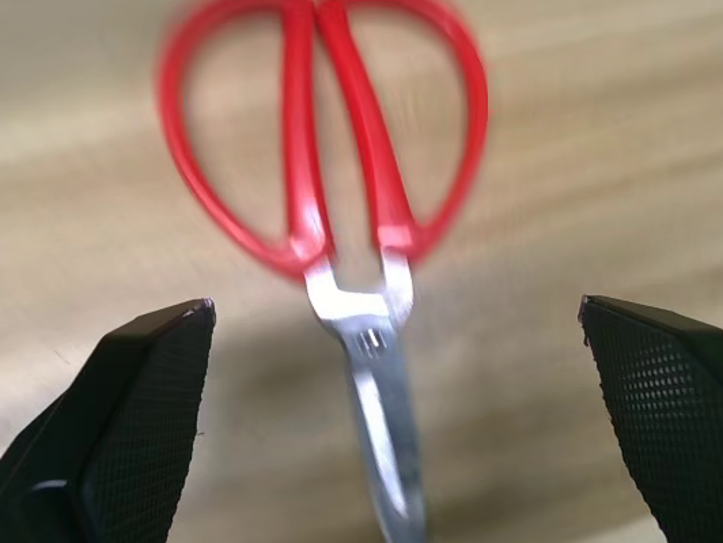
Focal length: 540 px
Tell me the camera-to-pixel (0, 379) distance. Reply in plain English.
Estimated at 128 mm.
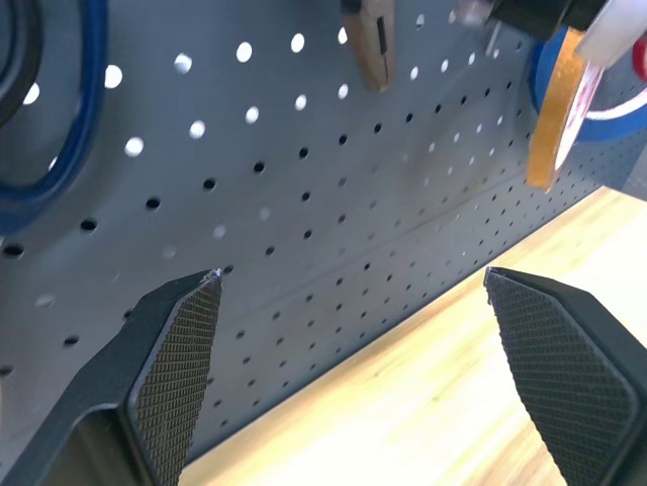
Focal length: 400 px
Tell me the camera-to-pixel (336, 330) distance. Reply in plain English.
Estimated at 288 mm.
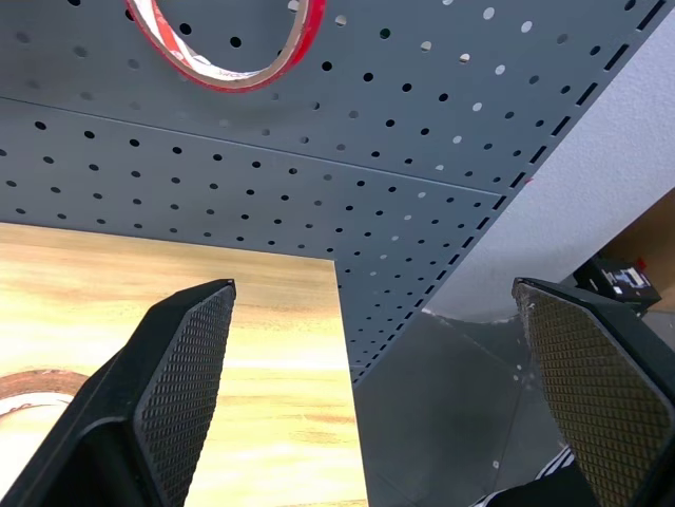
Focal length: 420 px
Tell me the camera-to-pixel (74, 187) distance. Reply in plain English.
Estimated at 276 mm.
